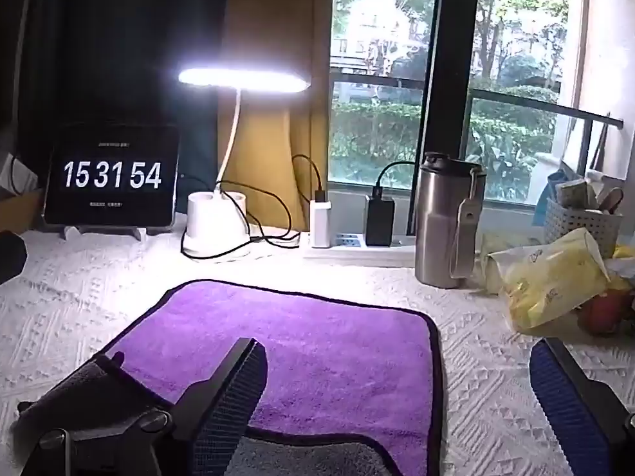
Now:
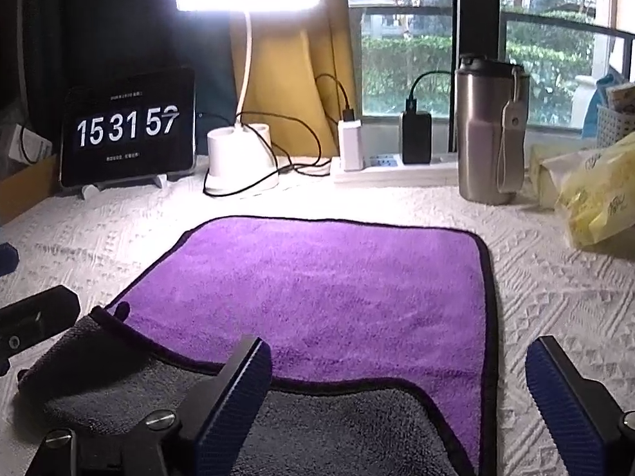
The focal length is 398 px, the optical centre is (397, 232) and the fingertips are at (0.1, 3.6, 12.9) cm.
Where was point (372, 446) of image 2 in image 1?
out of view
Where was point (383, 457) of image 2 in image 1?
out of view
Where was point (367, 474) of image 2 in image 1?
out of view
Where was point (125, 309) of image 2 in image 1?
[120, 358]
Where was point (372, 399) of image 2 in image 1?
[340, 450]
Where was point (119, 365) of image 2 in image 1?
[119, 409]
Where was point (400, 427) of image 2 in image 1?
[364, 471]
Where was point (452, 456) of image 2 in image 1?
out of view
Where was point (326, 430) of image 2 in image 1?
[303, 472]
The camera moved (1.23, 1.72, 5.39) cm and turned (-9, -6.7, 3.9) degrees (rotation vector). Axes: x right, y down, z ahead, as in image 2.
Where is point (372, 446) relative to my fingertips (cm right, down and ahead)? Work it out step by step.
In image 1: out of view, so can't triangulate
Estimated depth: about 16.3 cm
Right of the camera: about -1.2 cm
Down from the camera: about 9.8 cm
From the fingertips = (right, down, depth) - fingertips = (-1.2, 9.8, 16.3) - (0.1, 3.6, 12.9) = (-1.3, 6.2, 3.4) cm
Between the fingers? no
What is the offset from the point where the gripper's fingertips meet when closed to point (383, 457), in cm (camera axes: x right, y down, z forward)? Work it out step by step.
In image 1: out of view, so can't triangulate
Estimated depth: about 15.6 cm
Right of the camera: about -0.6 cm
Down from the camera: about 9.9 cm
From the fingertips = (right, down, depth) - fingertips = (-0.6, 9.9, 15.6) - (0.1, 3.6, 12.9) = (-0.7, 6.3, 2.7) cm
Between the fingers? no
